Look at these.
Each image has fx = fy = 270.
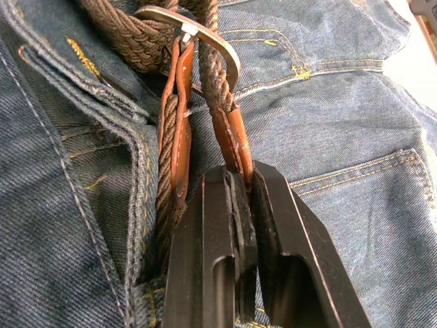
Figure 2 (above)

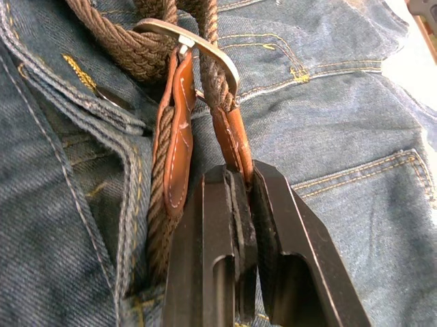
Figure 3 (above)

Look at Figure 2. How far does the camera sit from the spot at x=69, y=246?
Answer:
0.09 m
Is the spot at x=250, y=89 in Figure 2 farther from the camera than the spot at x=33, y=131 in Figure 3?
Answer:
yes
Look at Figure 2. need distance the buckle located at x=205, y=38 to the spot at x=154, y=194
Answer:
0.05 m
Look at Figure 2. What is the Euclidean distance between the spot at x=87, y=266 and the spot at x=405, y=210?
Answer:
0.17 m
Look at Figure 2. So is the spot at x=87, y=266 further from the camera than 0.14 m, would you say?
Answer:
no
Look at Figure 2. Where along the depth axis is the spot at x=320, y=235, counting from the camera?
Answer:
0.06 m
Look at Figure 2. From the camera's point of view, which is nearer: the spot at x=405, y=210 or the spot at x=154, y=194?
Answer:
the spot at x=154, y=194
